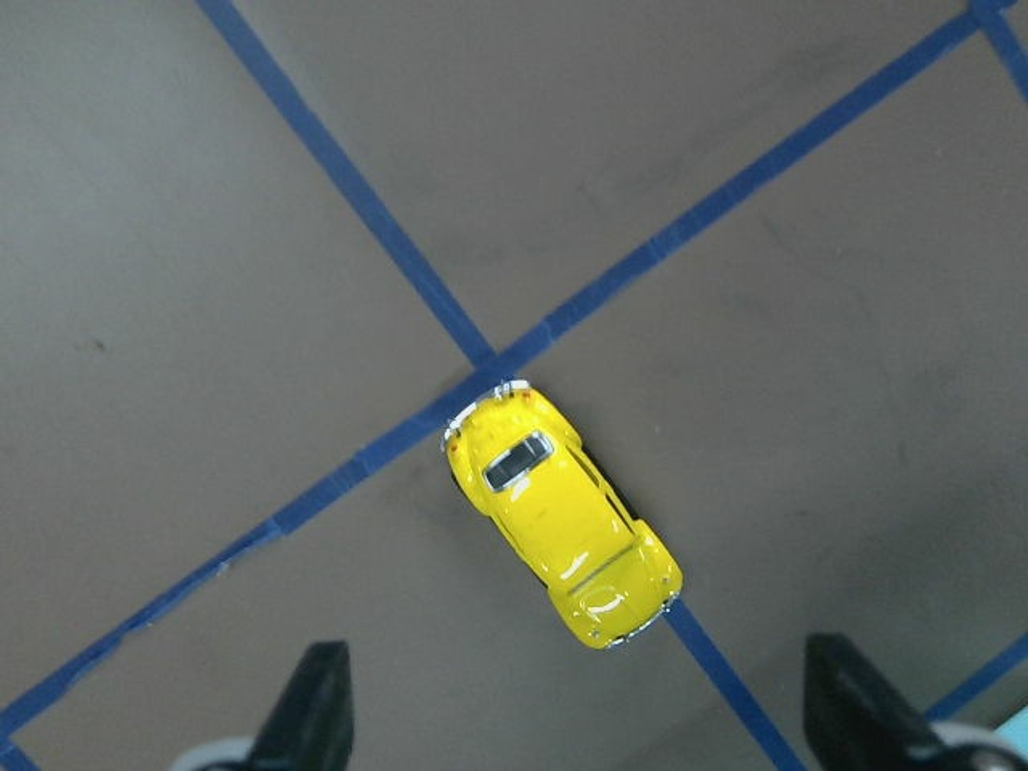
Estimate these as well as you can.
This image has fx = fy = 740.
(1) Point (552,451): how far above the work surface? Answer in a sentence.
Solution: Its height is 2.9 centimeters.
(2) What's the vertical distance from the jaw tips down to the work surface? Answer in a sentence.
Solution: The tips are 13.4 centimeters up.
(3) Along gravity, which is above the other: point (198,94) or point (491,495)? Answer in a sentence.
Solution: It's point (491,495).
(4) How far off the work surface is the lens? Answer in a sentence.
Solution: The camera is at 28.4 centimeters.
